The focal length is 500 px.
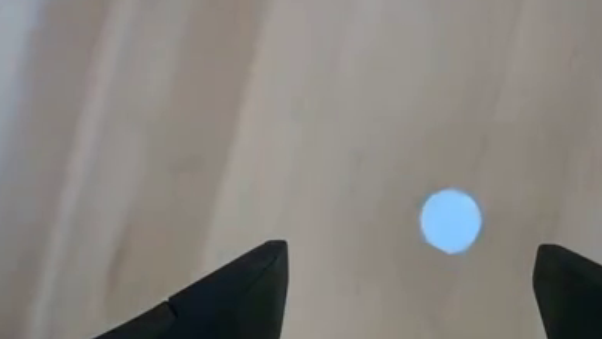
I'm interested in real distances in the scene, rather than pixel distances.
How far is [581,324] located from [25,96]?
0.340m

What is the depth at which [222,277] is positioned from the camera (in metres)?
0.088

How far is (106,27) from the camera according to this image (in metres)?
0.324

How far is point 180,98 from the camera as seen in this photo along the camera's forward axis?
0.309 metres

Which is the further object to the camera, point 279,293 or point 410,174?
point 410,174

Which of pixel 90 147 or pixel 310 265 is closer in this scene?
pixel 310 265

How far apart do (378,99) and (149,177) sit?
0.467 feet

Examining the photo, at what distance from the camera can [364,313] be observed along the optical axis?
0.900 feet

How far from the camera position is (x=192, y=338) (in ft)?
0.220

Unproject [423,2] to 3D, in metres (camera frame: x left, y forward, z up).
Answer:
(-0.070, 0.282, 0.096)

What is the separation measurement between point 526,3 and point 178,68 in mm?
205

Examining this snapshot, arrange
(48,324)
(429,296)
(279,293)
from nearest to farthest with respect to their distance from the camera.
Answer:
(279,293), (429,296), (48,324)

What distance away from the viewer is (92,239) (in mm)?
314

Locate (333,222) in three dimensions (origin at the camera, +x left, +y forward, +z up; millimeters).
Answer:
(-19, 283, -30)

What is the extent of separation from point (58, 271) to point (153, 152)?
9.2 centimetres

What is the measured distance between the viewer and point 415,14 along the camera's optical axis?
282 millimetres

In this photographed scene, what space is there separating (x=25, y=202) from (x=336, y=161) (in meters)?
0.192

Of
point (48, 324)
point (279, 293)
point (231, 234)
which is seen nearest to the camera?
point (279, 293)

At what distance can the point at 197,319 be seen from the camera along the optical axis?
0.237 ft

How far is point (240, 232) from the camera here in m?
0.294

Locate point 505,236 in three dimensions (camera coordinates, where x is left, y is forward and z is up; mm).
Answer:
(-112, 261, -36)

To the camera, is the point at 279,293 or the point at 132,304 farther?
the point at 132,304

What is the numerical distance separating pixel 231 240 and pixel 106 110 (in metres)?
0.111
